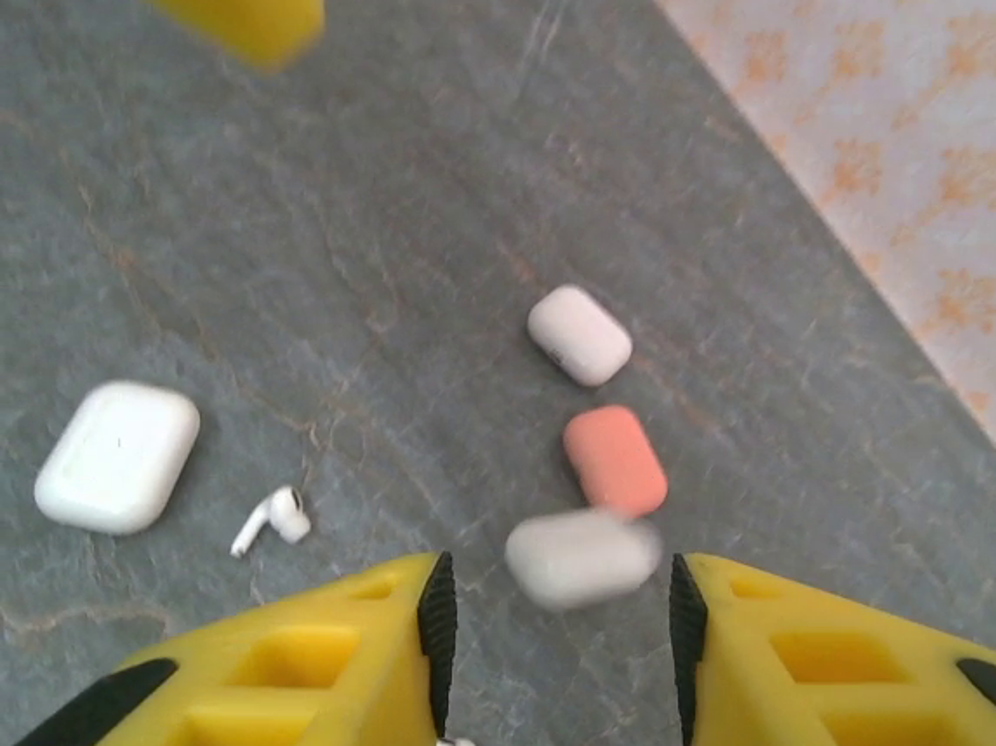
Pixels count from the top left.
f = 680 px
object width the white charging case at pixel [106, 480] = 44 mm
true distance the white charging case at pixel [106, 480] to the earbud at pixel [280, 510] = 64 mm
